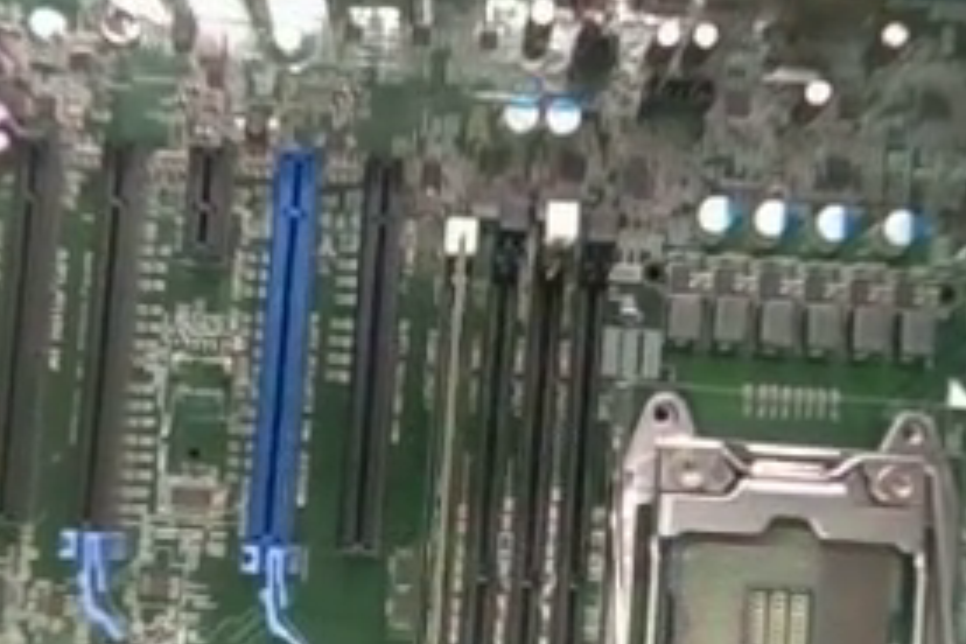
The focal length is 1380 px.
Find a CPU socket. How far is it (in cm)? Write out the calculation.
Pixel: (782, 586)
Edges: (605, 620), (954, 643)
Span in the image = sqrt((954 - 605)**2 + (643 - 620)**2) = 350 px
Actual span ~ 7.7 cm
Distance from the camera = focal length * actual span / span in the image = 1380 * 7.7 / 350 = 30.4 cm
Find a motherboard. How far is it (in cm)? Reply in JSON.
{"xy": [561, 456], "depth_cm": 31.4}
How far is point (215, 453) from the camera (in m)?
0.32
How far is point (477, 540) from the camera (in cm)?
31.2
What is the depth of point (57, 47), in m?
0.33
